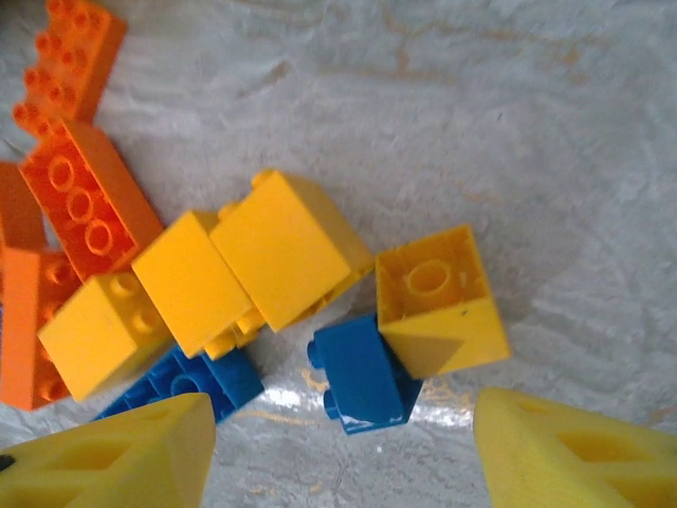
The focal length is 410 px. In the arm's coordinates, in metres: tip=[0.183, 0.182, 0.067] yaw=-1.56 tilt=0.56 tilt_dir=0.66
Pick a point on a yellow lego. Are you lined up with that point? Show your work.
Yellow lego: pixel (440, 325)
Where the gripper would land: (373, 380)
Error right in the picture ≈ 0.018 m
Error up in the picture ≈ 0.016 m
Picture right, in the arm's axes = (cos(yaw), sin(yaw)) = (cos(-1.56), sin(-1.56)) = (0.011, -1.000)
Picture up, in the arm's axes = (-sin(yaw), cos(yaw)) = (1.000, 0.011)
Move = error right × picture right + error up × picture up = 0.018 × (0.011, -1.000) + 0.016 × (1.000, 0.011) = (0.016, -0.018) m
Goal = tip + move = (0.183, 0.182) + (0.016, -0.018) = (0.199, 0.164) m
Length of the move = √(0.016² + (-0.018)²) = 0.024 m
Lined up (within 0.02 m)? 0.024 ≥ 0.02, so no
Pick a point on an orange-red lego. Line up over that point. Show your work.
Orange-red lego: pixel (80, 41)
Where the gripper would land: (373, 380)
Error right in the picture ≈ -0.131 m
Error up in the picture ≈ 0.126 m
Picture right, in the arm's axes = (cos(yaw), sin(yaw)) = (cos(-1.56), sin(-1.56)) = (0.011, -1.000)
Picture up, in the arm's axes = (-sin(yaw), cos(yaw)) = (1.000, 0.011)
Move = error right × picture right + error up × picture up = -0.131 × (0.011, -1.000) + 0.126 × (1.000, 0.011) = (0.125, 0.132) m
Goal = tip + move = (0.183, 0.182) + (0.125, 0.132) = (0.308, 0.314) m
Length of the move = √(0.125² + 0.132²) = 0.182 m
Lined up to begin with (within 0.02 m)? 0.182 ≥ 0.02, so no
